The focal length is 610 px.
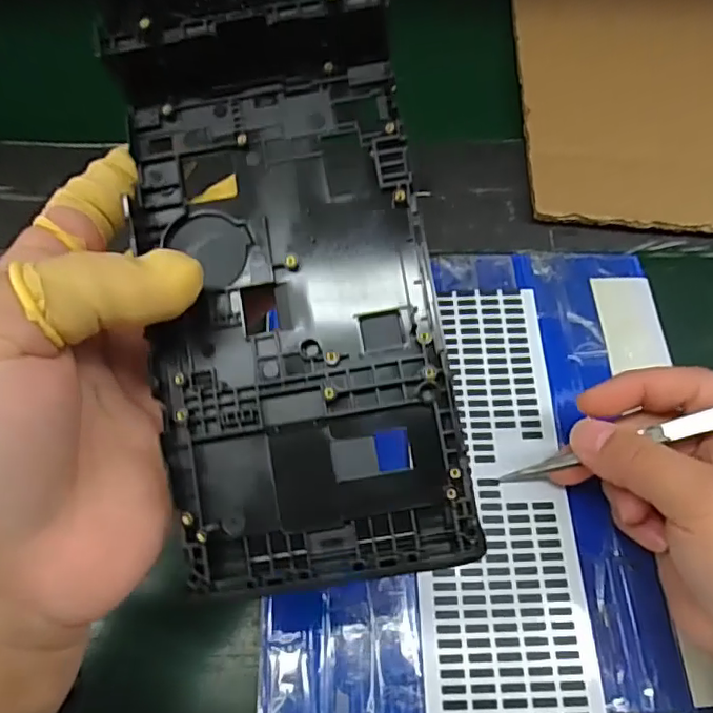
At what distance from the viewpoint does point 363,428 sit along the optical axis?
15.6cm

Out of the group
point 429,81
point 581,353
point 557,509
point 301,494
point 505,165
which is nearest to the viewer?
point 301,494

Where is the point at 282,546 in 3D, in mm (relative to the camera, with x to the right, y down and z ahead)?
(-19, 49, 153)

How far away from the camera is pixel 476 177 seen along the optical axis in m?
0.352

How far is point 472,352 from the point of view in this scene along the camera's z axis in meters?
0.283

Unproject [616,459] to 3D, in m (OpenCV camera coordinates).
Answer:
(0.093, 0.037, 0.215)

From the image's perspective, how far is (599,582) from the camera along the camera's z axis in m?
0.239

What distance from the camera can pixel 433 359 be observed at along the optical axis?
15.6 centimetres

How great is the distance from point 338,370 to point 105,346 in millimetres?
66

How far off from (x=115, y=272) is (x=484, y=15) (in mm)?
396

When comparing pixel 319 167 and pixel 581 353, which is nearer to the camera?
pixel 319 167

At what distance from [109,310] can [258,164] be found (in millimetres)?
63

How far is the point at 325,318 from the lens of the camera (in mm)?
162

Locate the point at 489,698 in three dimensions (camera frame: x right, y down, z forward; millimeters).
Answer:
(49, 125, 215)

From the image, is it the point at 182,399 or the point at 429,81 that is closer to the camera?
the point at 182,399

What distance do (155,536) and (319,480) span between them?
44 millimetres

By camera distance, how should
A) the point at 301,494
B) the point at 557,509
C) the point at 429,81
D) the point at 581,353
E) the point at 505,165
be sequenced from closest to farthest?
the point at 301,494 < the point at 557,509 < the point at 581,353 < the point at 505,165 < the point at 429,81

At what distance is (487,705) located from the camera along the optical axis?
0.704ft

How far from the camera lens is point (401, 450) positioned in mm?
155

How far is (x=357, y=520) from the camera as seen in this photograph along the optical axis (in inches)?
6.01

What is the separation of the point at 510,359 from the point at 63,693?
0.214m

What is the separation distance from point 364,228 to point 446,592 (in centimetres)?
14.7

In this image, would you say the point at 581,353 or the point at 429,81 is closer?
the point at 581,353
